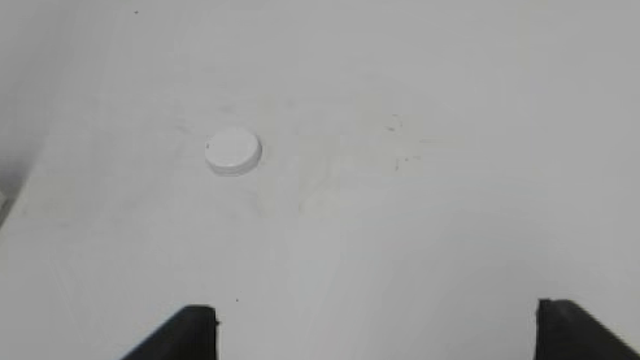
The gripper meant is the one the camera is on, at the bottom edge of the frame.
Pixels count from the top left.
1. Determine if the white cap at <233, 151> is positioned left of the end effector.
yes
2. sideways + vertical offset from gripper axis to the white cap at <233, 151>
98 mm to the left, then 73 mm down.
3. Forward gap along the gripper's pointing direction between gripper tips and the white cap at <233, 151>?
Approx. 336 mm.
